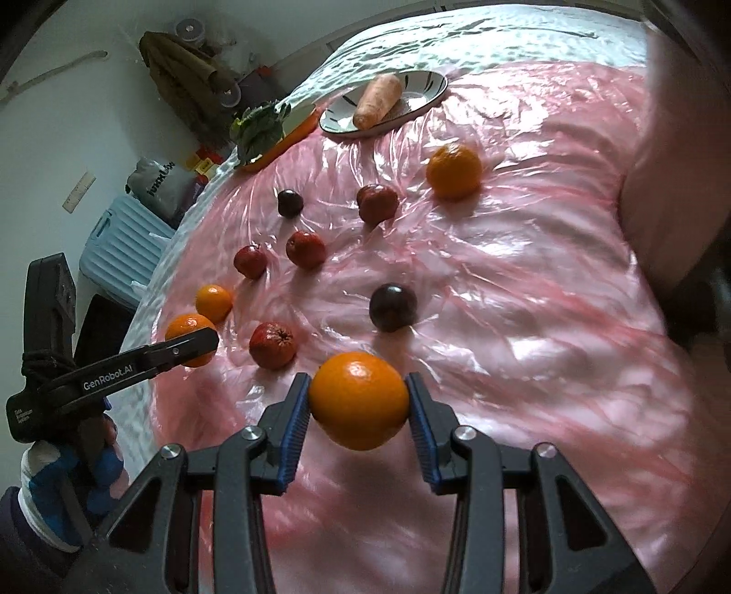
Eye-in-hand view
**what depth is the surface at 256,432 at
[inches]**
Roughly 3.0 inches

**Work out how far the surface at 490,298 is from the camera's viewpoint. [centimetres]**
Roughly 13.9 centimetres

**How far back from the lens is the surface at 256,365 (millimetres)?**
Roughly 205 millimetres

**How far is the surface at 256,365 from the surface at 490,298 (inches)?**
Roughly 6.7 inches

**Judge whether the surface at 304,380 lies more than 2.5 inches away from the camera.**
Yes

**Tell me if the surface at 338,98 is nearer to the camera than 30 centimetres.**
No

